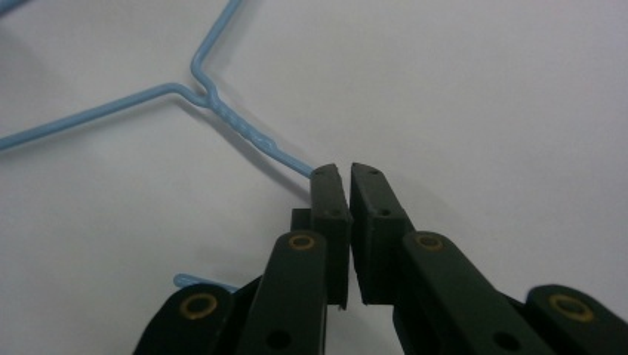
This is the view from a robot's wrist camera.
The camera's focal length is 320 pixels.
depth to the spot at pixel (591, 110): 14.6 cm
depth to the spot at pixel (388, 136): 13.8 cm
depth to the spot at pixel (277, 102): 14.2 cm
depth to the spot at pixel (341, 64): 15.0 cm
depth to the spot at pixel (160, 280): 11.7 cm
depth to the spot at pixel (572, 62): 15.4 cm
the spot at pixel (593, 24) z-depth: 16.3 cm
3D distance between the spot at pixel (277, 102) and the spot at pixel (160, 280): 8.5 cm
